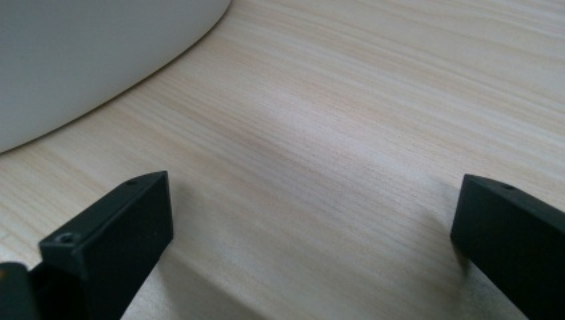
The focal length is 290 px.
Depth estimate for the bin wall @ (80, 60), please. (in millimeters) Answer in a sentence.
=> The bin wall @ (80, 60) is at a depth of 104mm.
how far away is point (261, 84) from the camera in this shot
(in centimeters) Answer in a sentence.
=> The z-distance from the camera to point (261, 84) is 13cm.
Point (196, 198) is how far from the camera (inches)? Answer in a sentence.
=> Seen from the camera, point (196, 198) lies at a depth of 4in.
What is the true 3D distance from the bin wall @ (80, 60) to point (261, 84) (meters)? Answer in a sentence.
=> The straight-line distance between the bin wall @ (80, 60) and point (261, 84) is 0.07m.
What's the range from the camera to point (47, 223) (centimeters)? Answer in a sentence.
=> The range from the camera to point (47, 223) is 10cm.
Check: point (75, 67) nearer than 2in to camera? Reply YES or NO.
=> NO
